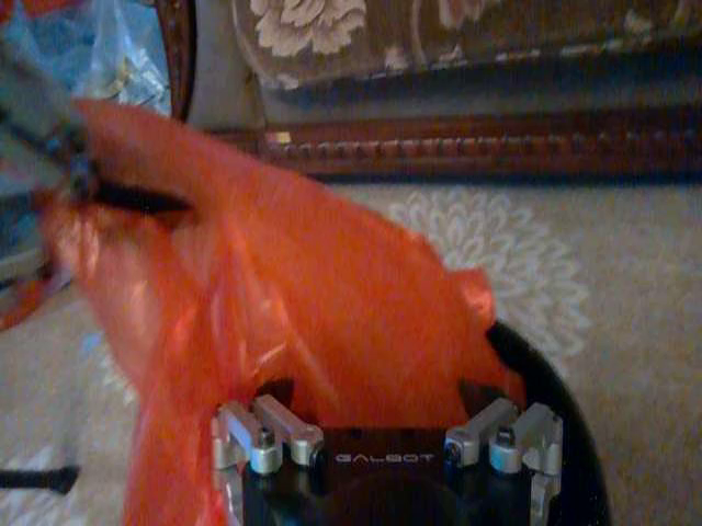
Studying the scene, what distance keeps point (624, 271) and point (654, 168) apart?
0.144 meters

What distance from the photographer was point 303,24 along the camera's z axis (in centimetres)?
55.5

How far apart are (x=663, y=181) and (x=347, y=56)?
651mm

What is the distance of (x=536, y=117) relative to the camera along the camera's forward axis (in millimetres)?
635

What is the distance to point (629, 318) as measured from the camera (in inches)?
22.10

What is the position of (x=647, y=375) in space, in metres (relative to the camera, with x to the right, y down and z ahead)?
(0.420, 0.113, 0.508)

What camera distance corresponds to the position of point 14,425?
2.040 ft

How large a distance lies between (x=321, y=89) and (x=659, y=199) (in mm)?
669

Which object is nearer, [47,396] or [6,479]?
[6,479]

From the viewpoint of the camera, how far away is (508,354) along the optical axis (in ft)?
0.947

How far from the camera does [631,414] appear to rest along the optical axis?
48.4 cm

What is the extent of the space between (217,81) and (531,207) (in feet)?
2.218

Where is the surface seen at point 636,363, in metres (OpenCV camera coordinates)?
(0.414, 0.102, 0.521)

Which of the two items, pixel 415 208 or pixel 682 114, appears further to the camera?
pixel 415 208

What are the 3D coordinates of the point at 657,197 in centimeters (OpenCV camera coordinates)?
(58.3, -10.6, 68.2)

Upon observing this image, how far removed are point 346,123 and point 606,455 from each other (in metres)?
0.597

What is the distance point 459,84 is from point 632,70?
0.864 feet

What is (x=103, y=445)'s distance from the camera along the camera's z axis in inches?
22.75

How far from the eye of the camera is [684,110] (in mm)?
572

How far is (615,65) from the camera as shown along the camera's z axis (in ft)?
1.833

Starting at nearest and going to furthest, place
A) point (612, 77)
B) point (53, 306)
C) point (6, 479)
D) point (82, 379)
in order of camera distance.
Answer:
1. point (6, 479)
2. point (612, 77)
3. point (82, 379)
4. point (53, 306)

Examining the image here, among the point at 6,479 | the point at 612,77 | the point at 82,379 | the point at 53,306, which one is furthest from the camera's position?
the point at 53,306

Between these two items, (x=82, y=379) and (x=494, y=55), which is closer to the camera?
(x=494, y=55)
